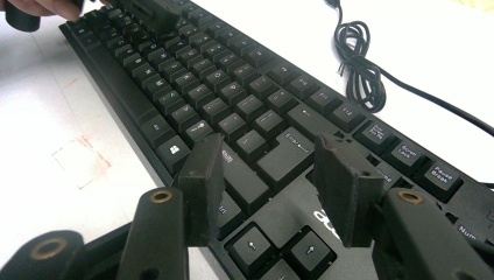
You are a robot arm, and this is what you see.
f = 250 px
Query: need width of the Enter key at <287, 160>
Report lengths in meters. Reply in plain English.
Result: The span of the Enter key at <287, 160> from edge to edge is 0.020 meters.
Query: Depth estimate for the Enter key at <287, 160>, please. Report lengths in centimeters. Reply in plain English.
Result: Measured from the camera, the Enter key at <287, 160> is 14.3 centimeters away.
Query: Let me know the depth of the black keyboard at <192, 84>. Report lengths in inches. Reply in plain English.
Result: The black keyboard at <192, 84> appears at a camera distance of 7.4 inches.
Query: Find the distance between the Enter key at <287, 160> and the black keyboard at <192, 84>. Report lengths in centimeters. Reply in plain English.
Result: Going straight from the Enter key at <287, 160> to the black keyboard at <192, 84> covers 9.3 centimeters.
